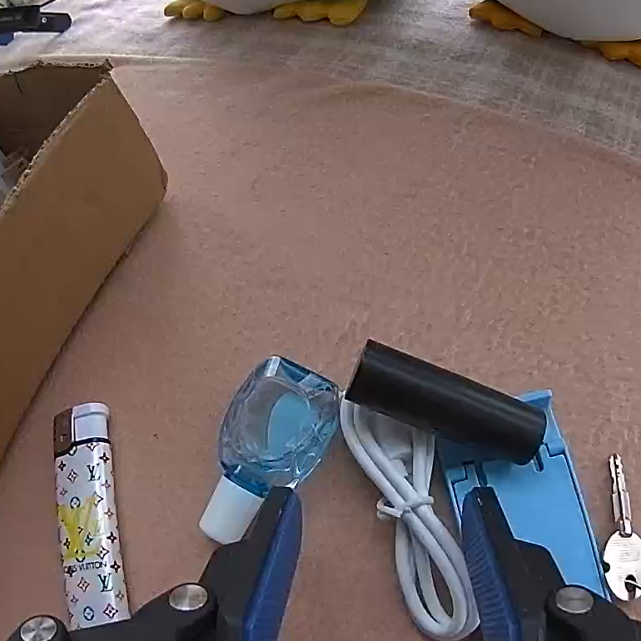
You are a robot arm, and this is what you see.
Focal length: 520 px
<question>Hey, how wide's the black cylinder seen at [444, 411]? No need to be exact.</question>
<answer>16 millimeters</answer>
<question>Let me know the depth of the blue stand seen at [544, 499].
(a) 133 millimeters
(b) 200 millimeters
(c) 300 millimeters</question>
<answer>(a)</answer>
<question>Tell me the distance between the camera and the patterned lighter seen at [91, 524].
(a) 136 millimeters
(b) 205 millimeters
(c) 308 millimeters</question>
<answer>(a)</answer>
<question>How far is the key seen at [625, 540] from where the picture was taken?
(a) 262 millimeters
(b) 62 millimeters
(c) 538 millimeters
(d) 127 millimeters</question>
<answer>(d)</answer>
